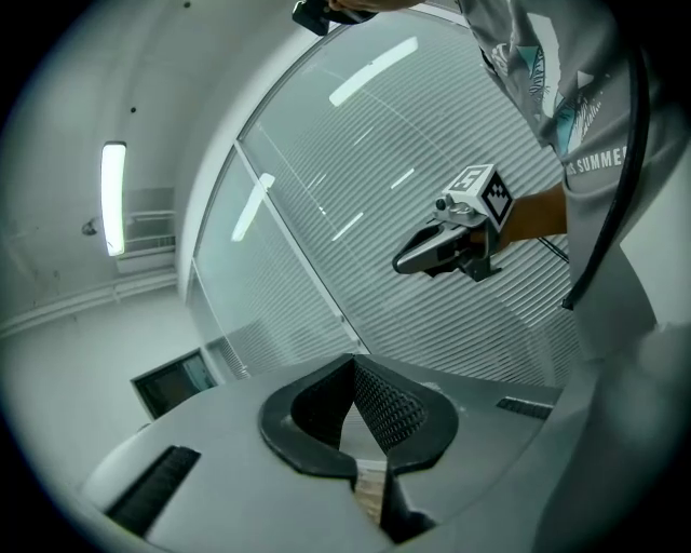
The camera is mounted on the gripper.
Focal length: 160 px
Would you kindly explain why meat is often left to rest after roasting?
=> Resting lets the juices settle back through the meat, so less is lost when it is carved.
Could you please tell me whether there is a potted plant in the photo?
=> No, there is no potted plant in the photo.
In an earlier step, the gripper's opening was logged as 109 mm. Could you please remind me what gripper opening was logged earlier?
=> 109 mm
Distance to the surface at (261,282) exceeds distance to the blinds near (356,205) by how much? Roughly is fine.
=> About 291 mm
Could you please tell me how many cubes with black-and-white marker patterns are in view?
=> There is one cube with black-and-white marker patterns.
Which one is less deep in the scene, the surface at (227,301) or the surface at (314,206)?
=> The surface at (314,206)
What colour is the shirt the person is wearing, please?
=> Grey
